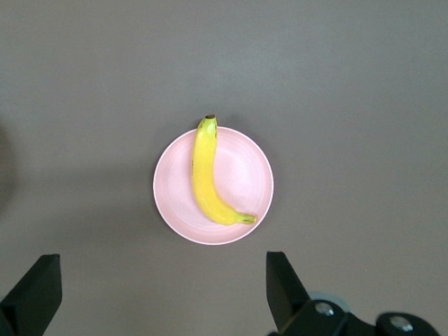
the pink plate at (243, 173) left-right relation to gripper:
right
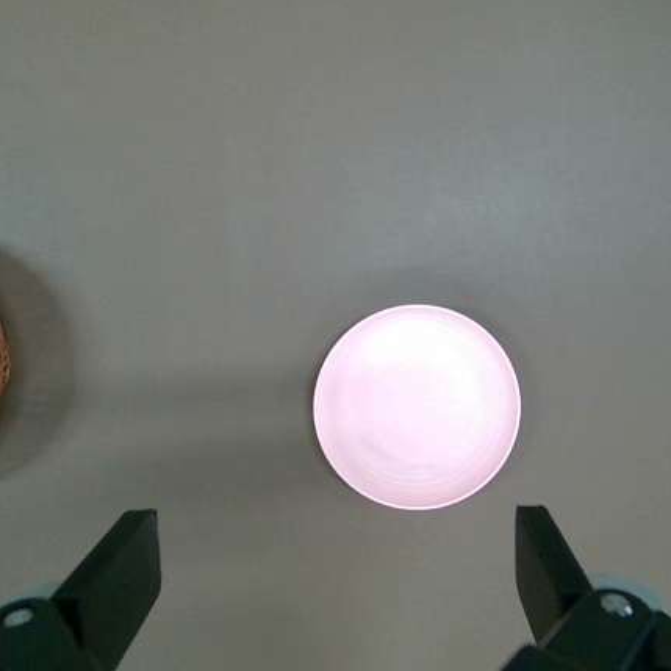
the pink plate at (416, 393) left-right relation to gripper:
right
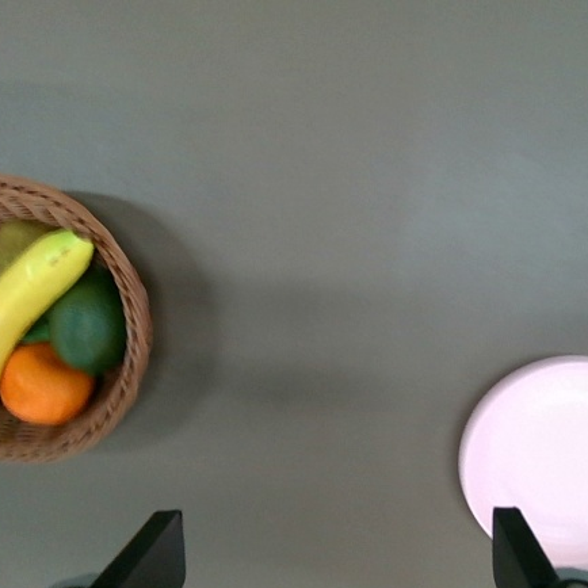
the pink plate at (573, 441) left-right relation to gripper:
right
